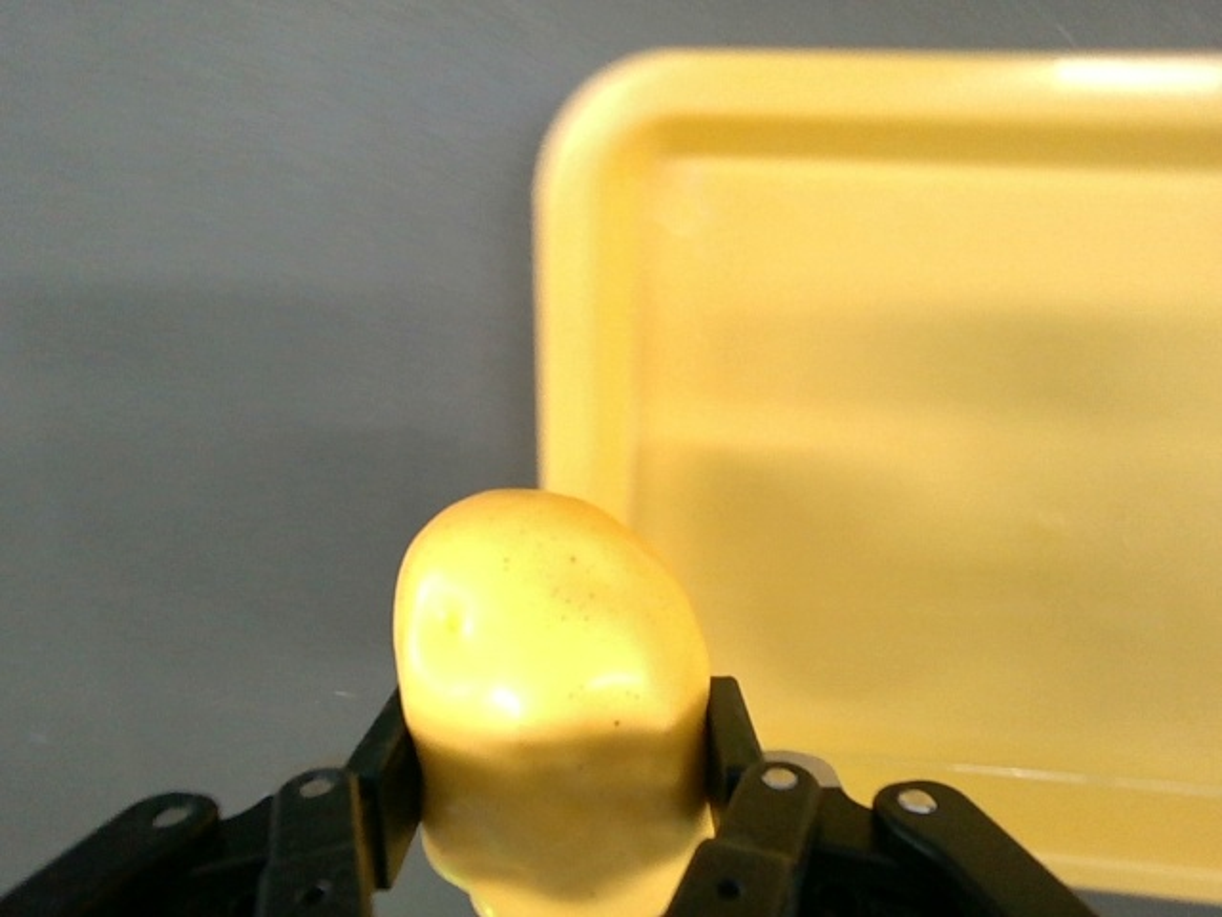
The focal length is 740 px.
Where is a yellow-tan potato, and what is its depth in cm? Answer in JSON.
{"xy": [550, 688], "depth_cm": 12.7}
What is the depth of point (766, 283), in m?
0.227
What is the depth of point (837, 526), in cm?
25.1
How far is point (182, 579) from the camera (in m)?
0.294
